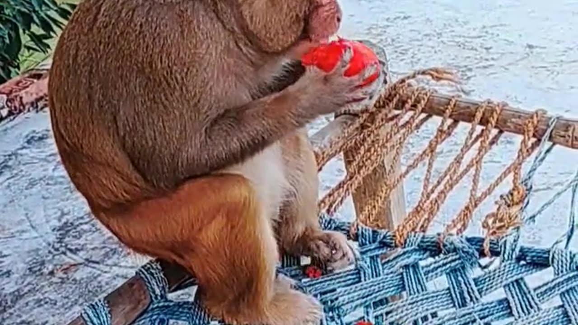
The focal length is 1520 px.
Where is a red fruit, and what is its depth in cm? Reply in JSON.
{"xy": [334, 55], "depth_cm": 145.4}
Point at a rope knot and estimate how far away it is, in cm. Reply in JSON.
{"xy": [504, 215], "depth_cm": 158.4}
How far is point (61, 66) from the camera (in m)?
1.44
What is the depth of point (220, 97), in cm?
143.9
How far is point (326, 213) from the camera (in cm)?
169.3
